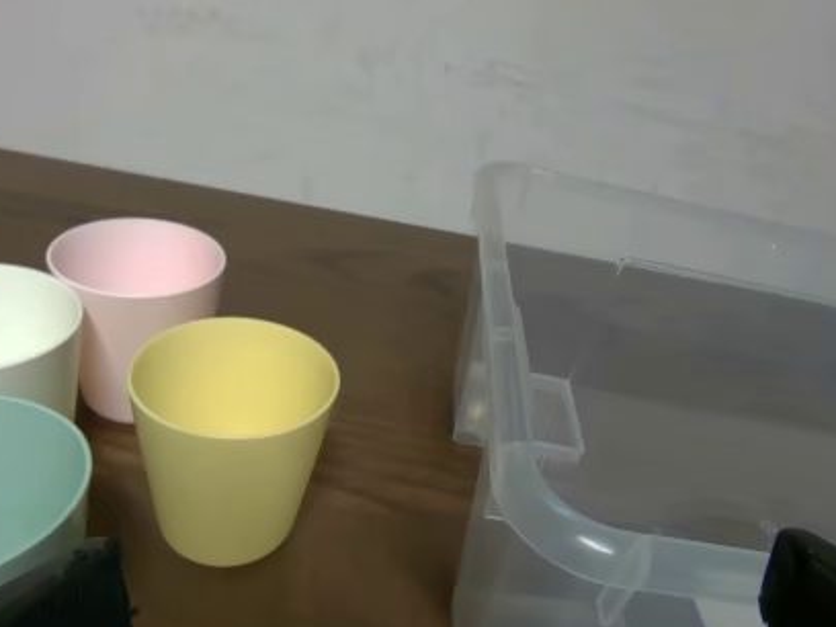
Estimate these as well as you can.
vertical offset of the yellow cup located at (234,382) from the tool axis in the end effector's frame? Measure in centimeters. 7.6 cm down.
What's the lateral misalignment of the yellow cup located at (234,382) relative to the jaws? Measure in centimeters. 8.7 cm left.
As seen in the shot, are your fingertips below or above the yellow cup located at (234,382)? Below.
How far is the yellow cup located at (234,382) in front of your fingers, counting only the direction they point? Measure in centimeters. 18.3 cm.
